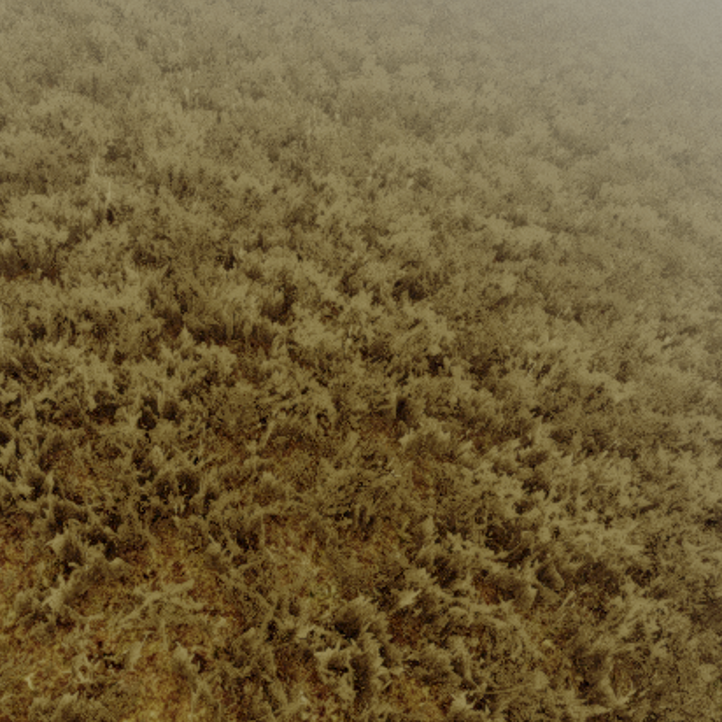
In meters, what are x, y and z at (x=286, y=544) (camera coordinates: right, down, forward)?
(-0.56, 1.35, 4.12)

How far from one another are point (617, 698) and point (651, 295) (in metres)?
4.82

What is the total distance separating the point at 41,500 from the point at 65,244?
296cm

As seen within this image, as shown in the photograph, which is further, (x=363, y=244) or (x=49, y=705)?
(x=363, y=244)

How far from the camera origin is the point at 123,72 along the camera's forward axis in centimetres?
719

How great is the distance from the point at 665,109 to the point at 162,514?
1400 centimetres

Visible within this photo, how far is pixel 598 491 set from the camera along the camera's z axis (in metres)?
5.31

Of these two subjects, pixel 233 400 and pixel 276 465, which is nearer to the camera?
pixel 233 400

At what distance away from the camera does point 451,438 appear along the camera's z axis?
17.2 feet

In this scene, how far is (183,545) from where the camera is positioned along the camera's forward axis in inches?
152

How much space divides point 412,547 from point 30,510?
9.04 ft

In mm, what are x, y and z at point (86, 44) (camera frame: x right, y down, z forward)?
(-3993, -4592, 7701)

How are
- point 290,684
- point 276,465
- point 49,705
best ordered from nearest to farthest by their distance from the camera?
point 49,705 < point 290,684 < point 276,465

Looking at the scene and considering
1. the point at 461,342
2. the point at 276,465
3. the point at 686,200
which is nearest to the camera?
the point at 276,465

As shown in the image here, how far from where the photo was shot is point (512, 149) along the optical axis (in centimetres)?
949

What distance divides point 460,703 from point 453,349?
3137mm

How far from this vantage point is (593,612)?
456 cm

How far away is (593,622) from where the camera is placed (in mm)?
4294

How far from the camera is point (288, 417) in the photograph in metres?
4.52

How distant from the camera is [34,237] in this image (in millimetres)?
4942

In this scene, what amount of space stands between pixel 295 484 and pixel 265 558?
864 millimetres

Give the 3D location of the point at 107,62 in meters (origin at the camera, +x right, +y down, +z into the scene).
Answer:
(-3.61, -4.25, 7.57)

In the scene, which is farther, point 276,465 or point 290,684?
point 276,465
